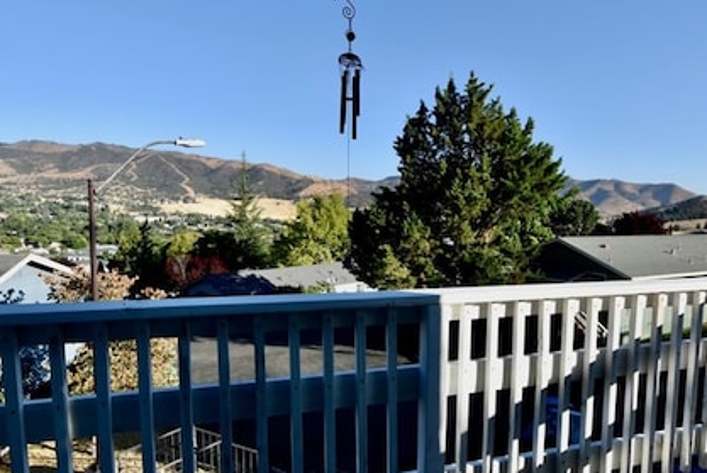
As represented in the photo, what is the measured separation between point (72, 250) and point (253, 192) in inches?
450

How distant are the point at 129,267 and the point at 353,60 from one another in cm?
2227

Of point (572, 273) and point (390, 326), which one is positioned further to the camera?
point (572, 273)

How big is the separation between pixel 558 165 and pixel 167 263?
1610cm

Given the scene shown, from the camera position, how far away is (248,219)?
1202 inches

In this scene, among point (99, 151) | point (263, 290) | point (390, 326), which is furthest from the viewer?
point (99, 151)

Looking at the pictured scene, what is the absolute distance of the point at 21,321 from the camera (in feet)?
4.09

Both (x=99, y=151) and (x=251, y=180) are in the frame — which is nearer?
(x=251, y=180)

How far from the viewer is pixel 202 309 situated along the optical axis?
1.35 metres

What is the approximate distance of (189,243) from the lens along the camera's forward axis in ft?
76.7

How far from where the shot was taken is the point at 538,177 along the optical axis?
15318mm

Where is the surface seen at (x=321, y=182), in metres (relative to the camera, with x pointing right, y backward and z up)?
(-2.09, -33.27, 3.67)

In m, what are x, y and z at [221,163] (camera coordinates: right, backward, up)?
(-10.72, -41.01, 5.96)

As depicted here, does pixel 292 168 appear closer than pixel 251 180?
No

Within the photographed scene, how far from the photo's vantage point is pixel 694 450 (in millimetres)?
1869

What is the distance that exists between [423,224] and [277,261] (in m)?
10.7

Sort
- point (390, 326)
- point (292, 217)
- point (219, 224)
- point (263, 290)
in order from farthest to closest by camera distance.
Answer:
1. point (219, 224)
2. point (292, 217)
3. point (263, 290)
4. point (390, 326)

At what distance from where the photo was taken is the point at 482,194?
574 inches

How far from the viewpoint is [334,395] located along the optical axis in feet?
4.85

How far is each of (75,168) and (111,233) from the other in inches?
445

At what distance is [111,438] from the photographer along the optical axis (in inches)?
52.8

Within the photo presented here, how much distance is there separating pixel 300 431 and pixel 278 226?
27415 millimetres

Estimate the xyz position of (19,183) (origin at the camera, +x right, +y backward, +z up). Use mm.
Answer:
(-20909, -32581, 3269)
